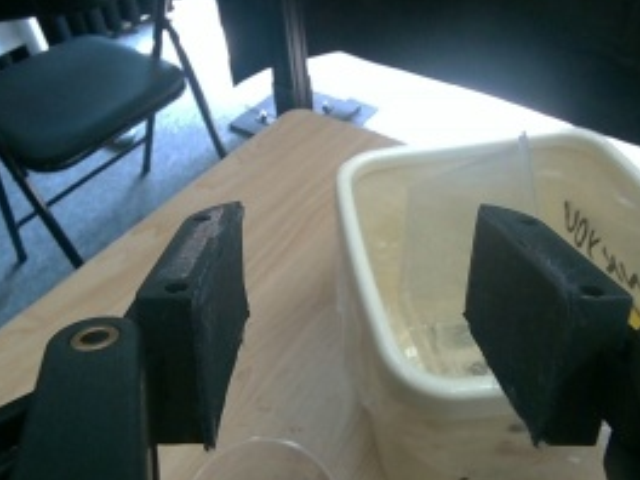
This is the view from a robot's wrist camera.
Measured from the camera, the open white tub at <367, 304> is 22.5 cm away.
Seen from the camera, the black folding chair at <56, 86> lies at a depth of 101.3 cm.
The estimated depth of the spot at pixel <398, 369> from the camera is 20.2 cm.
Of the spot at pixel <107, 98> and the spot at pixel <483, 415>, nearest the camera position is the spot at pixel <483, 415>.
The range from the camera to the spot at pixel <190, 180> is 146.5 cm.
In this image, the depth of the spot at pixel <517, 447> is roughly 23.9 cm.
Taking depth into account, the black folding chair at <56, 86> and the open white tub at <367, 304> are 100.8 cm apart.
